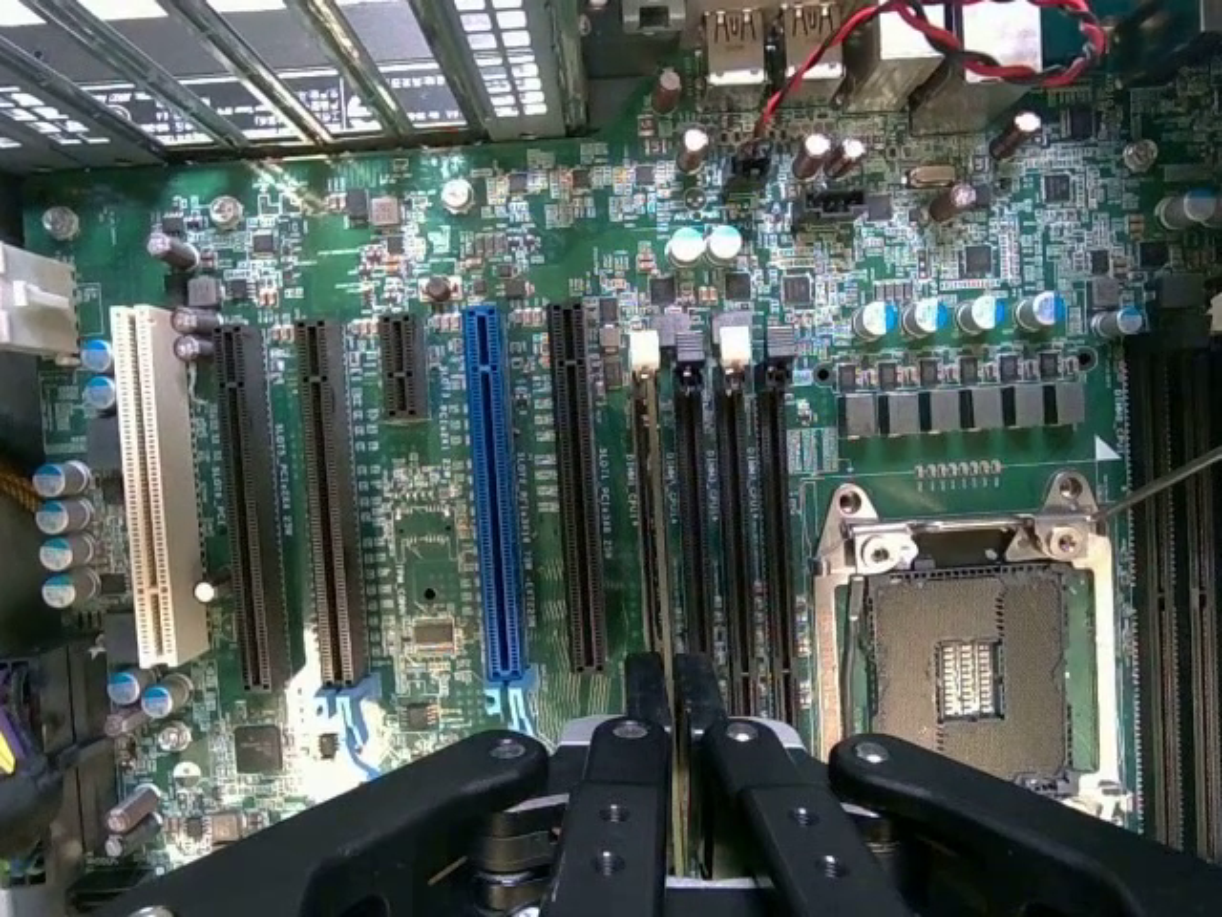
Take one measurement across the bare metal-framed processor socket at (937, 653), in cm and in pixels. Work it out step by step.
Physical size ≈ 7.6 cm
Opposite edges: (820, 662), (1114, 642)
Size in pixels = sqrt((1114 - 820)^2 + (662 - 642)^2) = 295 px
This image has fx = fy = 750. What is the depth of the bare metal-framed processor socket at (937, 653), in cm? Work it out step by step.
Distance = focal length * physical size / size in pixels = 750 * 7.6 / 295 = 19.3 cm
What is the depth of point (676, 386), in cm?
18.2
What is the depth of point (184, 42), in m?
0.189
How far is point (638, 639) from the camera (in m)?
0.192
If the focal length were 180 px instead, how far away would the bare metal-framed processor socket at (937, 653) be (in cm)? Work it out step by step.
Distance = focal length * physical size / size in pixels = 180 * 7.6 / 295 = 4.6 cm
